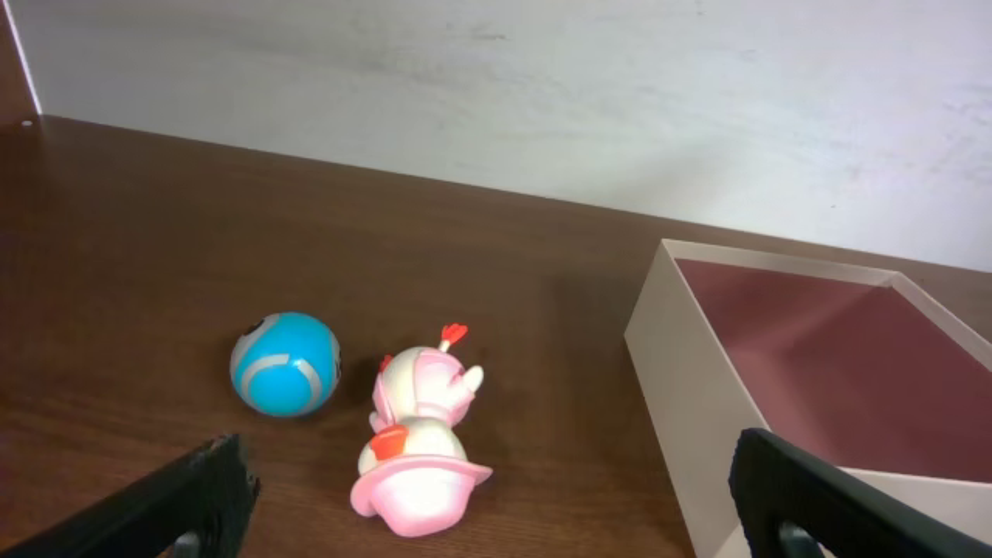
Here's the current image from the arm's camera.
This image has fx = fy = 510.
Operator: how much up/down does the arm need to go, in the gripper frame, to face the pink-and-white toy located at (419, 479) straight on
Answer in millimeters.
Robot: Down 109 millimetres
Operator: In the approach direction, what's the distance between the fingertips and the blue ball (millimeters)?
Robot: 150 millimetres
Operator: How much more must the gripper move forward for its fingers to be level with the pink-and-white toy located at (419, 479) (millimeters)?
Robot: 94 millimetres
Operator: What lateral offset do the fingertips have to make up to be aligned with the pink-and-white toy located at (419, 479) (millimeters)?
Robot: Left 35 millimetres
